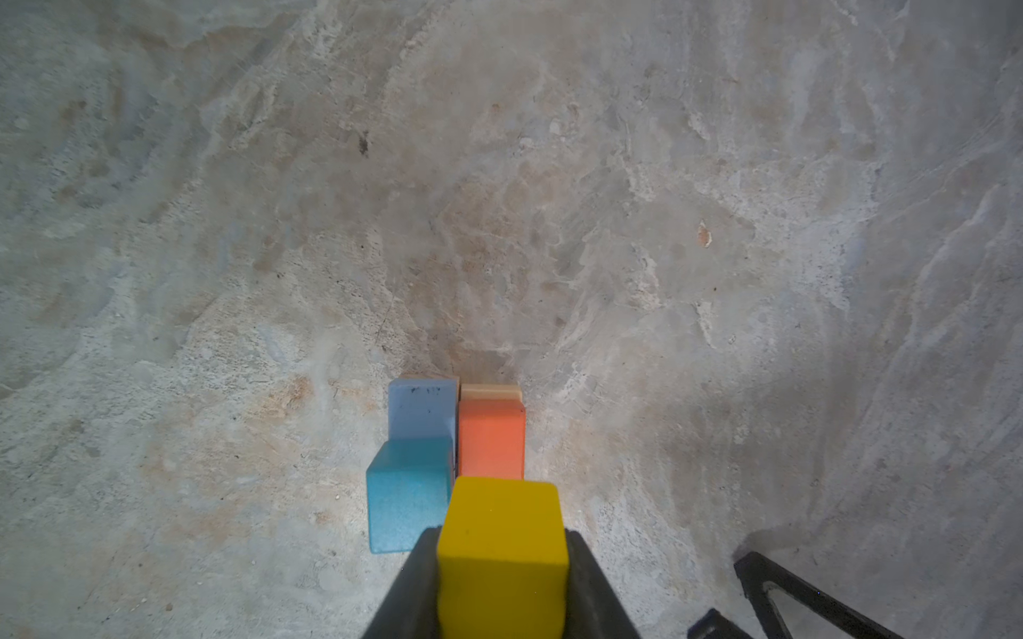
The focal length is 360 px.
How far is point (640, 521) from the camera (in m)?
0.200
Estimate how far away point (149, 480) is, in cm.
17.6
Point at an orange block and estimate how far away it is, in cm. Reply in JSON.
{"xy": [492, 420], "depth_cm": 15.9}
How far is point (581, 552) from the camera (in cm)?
8.1
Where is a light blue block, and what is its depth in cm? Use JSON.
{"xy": [421, 400], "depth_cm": 15.6}
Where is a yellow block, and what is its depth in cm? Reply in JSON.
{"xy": [502, 551], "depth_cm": 7.8}
